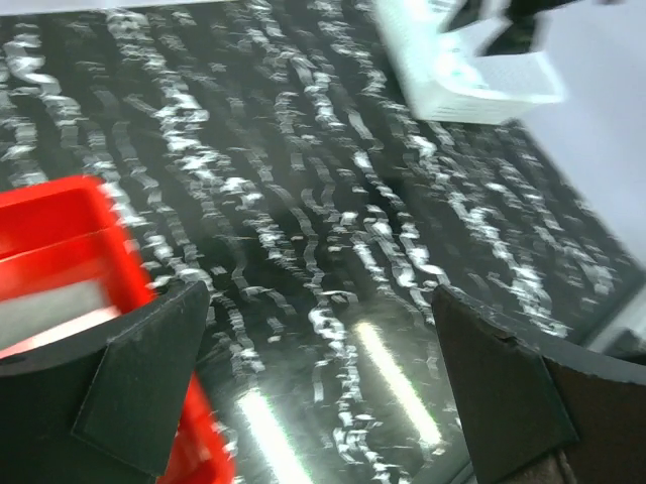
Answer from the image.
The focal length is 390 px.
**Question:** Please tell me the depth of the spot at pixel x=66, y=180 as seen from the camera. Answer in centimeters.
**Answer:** Approx. 33.5 centimeters.

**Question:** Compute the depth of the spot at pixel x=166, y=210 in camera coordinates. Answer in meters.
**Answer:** Approx. 0.439 meters.

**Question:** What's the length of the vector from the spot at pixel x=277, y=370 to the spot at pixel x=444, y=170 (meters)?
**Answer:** Approx. 0.404 meters.

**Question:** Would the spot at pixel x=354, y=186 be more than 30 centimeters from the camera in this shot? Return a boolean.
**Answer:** True

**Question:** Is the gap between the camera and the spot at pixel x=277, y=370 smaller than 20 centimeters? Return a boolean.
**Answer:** False

